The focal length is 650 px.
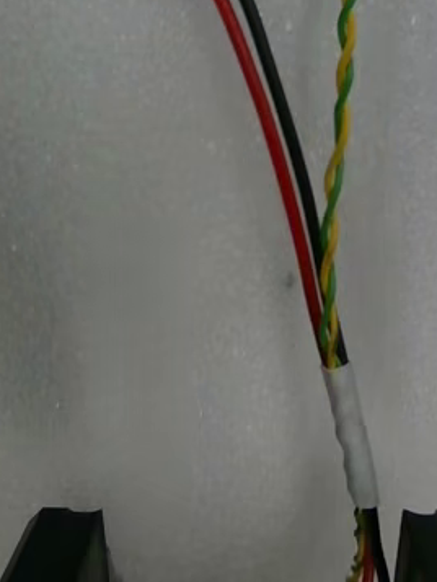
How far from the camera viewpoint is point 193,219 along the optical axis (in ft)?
0.327

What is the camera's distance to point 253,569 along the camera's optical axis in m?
0.135

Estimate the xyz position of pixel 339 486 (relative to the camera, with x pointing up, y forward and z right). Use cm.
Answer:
(-3.7, 12.6, 2.3)

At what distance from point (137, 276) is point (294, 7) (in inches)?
1.87

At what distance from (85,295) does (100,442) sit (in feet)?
0.097

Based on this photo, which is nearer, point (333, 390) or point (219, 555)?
point (333, 390)

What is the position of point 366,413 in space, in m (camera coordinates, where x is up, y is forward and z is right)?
(-0.022, 0.118, 0.027)

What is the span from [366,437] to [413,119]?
0.184 ft

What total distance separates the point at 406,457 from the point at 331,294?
0.042 m

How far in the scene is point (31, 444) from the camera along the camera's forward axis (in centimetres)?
11.9

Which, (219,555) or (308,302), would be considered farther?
(219,555)

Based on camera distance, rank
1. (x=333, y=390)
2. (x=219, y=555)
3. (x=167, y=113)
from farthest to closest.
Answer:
(x=219, y=555)
(x=333, y=390)
(x=167, y=113)

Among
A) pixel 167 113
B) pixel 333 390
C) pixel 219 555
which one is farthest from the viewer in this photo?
pixel 219 555

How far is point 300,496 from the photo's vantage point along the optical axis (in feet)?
0.417

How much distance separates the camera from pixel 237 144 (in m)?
0.094

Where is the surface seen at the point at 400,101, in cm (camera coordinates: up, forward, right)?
(2.8, 9.2, 2.7)

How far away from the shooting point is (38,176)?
9.6cm

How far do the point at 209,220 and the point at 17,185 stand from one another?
0.096 ft

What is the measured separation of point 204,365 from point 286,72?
0.051 m

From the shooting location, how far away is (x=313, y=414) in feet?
0.388

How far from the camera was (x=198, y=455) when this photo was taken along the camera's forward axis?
0.399 feet

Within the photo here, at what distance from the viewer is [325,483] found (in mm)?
126

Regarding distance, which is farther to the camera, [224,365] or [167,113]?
[224,365]
